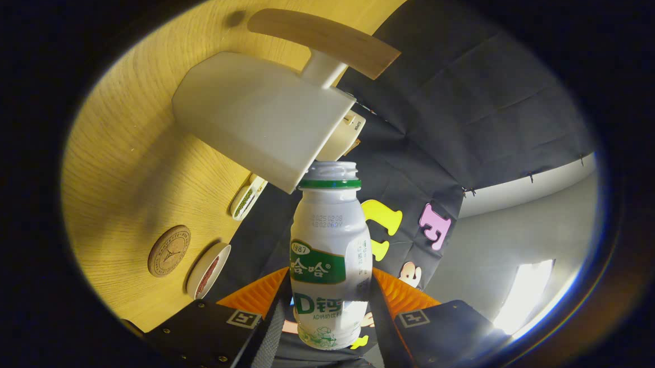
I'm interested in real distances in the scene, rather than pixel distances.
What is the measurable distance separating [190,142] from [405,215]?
112.1 cm

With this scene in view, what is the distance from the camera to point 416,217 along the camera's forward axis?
1.065m

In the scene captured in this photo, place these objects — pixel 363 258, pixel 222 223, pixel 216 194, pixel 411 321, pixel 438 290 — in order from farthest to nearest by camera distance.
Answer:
pixel 438 290, pixel 222 223, pixel 216 194, pixel 363 258, pixel 411 321

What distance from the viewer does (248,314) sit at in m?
0.061

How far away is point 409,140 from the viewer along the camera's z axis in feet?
3.814

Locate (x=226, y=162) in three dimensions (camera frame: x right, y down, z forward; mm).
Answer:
(-160, -41, 260)

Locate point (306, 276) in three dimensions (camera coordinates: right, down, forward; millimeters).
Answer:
(-13, 65, 100)

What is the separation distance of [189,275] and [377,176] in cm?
99.6

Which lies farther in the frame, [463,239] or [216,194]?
[463,239]

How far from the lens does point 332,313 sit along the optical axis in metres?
0.095

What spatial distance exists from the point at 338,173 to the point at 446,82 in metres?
1.019

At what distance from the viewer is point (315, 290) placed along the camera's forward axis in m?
0.098

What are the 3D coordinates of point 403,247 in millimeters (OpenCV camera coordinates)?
(466, 435, 993)

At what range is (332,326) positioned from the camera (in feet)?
0.311

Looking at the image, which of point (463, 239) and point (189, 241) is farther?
point (463, 239)

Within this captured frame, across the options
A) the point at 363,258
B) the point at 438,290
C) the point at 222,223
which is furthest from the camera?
the point at 438,290

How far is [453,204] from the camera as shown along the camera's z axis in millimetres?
1202

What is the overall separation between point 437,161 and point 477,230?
1534 mm

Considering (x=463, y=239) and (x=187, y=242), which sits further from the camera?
(x=463, y=239)

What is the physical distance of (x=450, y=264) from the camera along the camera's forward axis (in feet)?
5.733

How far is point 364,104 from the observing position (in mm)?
1039

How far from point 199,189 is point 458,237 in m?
2.702

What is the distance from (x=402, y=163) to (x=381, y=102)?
0.457 meters
